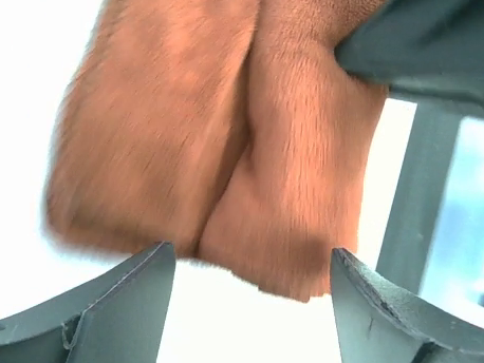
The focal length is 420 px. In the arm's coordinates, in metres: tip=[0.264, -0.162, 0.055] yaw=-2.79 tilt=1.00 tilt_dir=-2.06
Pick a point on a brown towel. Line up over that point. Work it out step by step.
Brown towel: at (216, 129)
Spot straight below the gripper: (181, 230)
Gap right in the image ≈ 0.021 m
Gap up in the image ≈ 0.040 m
Image right, in the arm's axes = (cos(yaw), sin(yaw)) = (cos(-2.79), sin(-2.79)) = (-0.939, -0.344)
Image up, in the arm's axes = (-sin(yaw), cos(yaw)) = (0.344, -0.939)
Move = gap right * image right + gap up * image up = 0.021 * (-0.939, -0.344) + 0.040 * (0.344, -0.939) = (-0.006, -0.045) m
Target = tip + move = (0.264, -0.162) + (-0.006, -0.045) = (0.258, -0.207) m
Length of the move = sqrt((-0.006)^2 + (-0.045)^2) = 0.045 m
Lined up before moving (within 0.02 m)? 0.045 >= 0.02, so no
